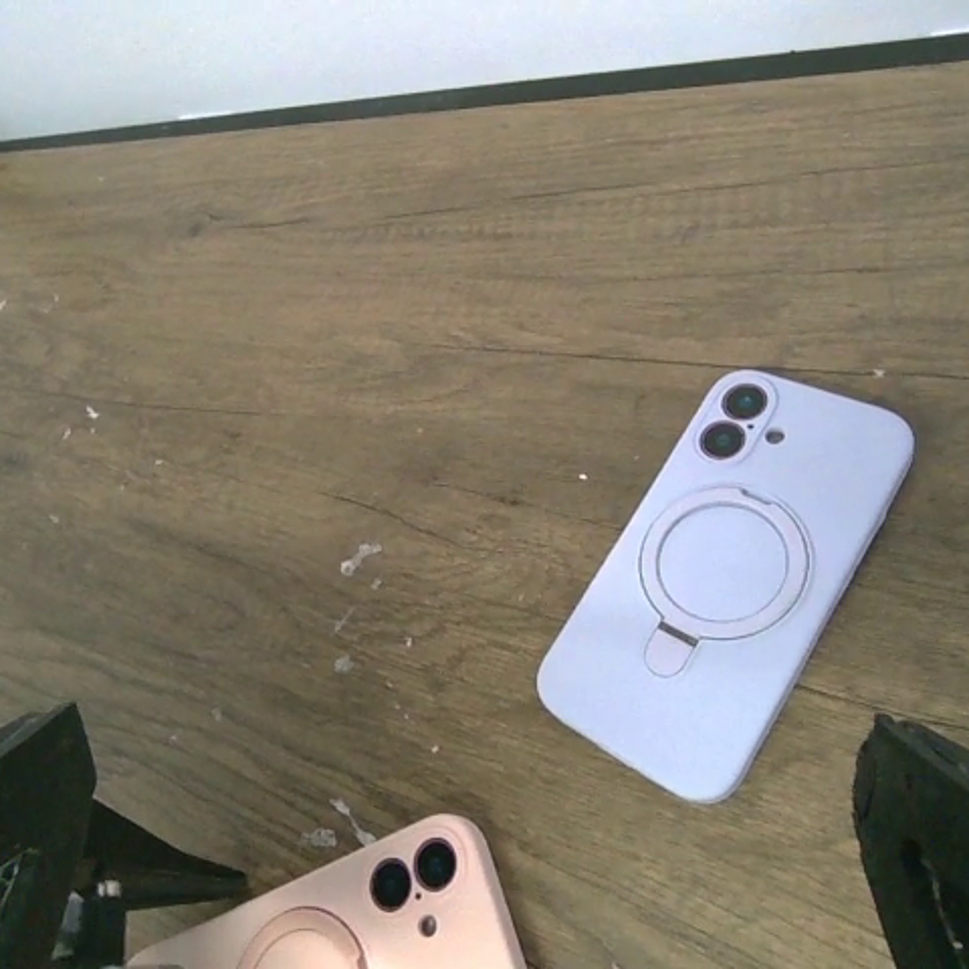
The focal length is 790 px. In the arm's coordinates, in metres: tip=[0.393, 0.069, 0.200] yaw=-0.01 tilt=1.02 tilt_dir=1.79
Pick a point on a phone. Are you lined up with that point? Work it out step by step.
Phone: at (673, 665)
Spot straight below the gripper: (698, 885)
Offset right in the image: about 0.002 m
Offset up in the image: about 0.066 m
Image right, in the arm's axes = (cos(yaw), sin(yaw)) = (cos(-0.01), sin(-0.01)) = (1.000, -0.010)
Image up, in the arm's axes = (-sin(yaw), cos(yaw)) = (0.010, 1.000)
Move = offset right * image right + offset up * image up = 0.002 * (1.000, -0.010) + 0.066 * (0.010, 1.000) = (0.003, 0.066) m
New position = tip + move = (0.393, 0.069) + (0.003, 0.066) = (0.396, 0.135) m
Distance to move = sqrt(0.003^2 + 0.066^2) = 0.066 m
Lined up (within 0.02 m)? 0.066 >= 0.02, so no
